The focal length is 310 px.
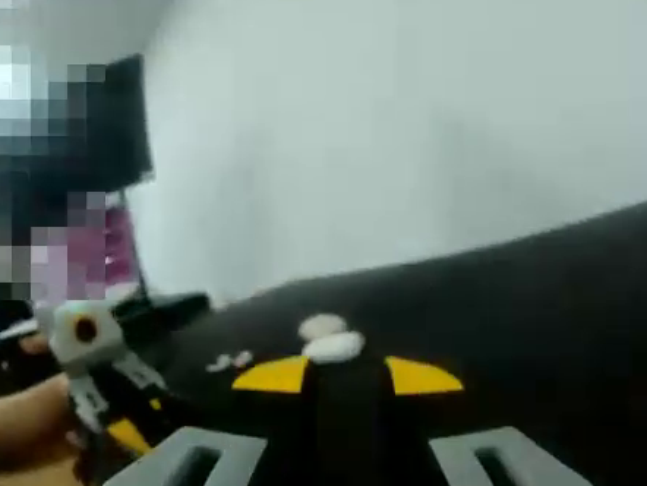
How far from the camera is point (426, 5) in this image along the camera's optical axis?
504 millimetres

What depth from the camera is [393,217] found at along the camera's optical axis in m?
0.70

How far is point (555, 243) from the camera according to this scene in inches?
15.26

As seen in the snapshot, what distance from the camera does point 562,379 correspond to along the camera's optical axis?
0.13 meters

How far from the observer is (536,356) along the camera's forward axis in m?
0.17

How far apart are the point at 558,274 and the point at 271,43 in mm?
948

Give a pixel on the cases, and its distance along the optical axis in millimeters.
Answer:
[328,337], 311 millimeters

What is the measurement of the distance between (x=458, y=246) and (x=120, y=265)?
802mm

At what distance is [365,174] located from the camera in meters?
0.72

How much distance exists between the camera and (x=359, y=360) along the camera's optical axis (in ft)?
0.90

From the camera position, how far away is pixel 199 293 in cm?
132.9

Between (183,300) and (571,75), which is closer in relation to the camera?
(571,75)

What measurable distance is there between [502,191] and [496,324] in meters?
0.39

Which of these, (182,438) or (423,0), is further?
(423,0)

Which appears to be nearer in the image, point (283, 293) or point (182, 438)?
point (182, 438)

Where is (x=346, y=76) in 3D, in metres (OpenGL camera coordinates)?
(0.051, 0.408, -0.686)

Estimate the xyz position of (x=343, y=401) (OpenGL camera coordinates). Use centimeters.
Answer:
(1.3, -11.8, -20.9)

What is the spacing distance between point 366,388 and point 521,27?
25.45 inches
